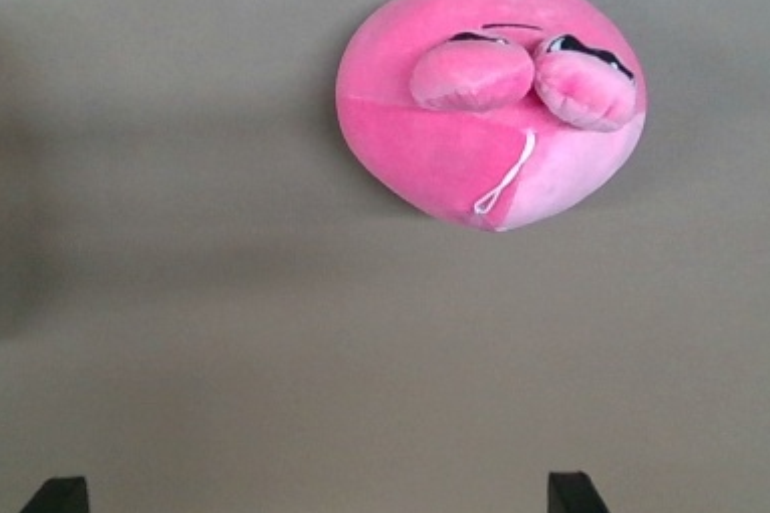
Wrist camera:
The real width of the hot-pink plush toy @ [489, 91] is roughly sixteen centimetres.
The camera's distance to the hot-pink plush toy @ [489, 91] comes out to thirty-six centimetres.
